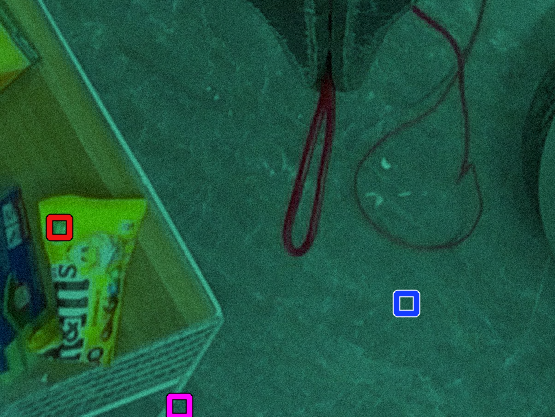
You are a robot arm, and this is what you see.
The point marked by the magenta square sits 21.8 inches from the camera.
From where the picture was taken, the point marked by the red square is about 18.6 inches away.
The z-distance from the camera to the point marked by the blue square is 19.3 inches.
